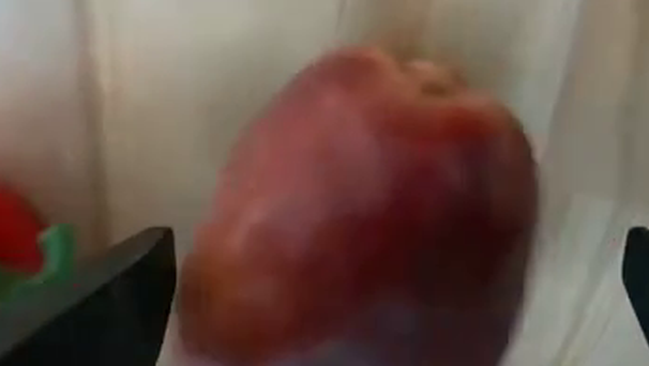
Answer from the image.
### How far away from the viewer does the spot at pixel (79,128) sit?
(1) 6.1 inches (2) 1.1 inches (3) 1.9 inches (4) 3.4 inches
(1)

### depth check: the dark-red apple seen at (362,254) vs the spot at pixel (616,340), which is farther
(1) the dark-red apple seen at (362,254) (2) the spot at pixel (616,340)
(2)

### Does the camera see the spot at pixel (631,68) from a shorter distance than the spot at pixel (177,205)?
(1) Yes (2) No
(1)

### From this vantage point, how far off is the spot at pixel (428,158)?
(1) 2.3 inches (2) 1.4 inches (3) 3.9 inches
(3)

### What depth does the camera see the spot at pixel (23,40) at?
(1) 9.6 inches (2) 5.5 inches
(2)

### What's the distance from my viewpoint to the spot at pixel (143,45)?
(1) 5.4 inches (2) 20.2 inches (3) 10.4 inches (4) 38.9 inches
(1)

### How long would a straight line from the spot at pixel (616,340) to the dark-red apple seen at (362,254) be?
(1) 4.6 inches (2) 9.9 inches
(1)

